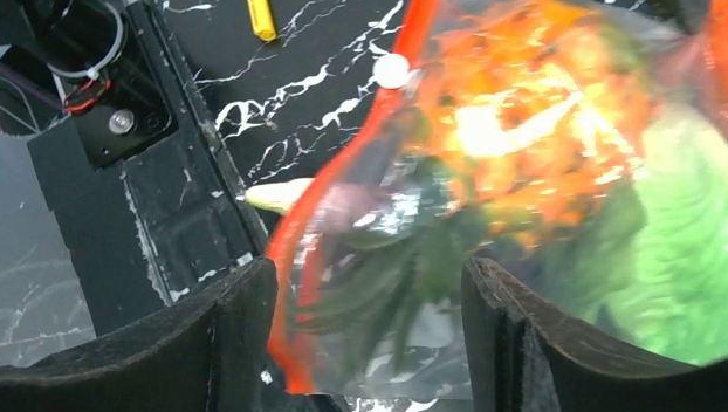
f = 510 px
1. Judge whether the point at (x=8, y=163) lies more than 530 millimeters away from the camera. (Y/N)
N
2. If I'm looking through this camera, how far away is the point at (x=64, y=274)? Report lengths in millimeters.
Depth: 363 millimeters.
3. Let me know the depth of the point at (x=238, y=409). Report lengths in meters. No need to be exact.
The camera is 0.11 meters from the point at (x=238, y=409).
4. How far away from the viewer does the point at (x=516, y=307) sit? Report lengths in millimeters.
I'd say 100 millimeters.
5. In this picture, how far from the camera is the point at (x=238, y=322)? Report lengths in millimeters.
I'd estimate 109 millimeters.
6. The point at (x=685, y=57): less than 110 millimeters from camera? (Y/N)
N
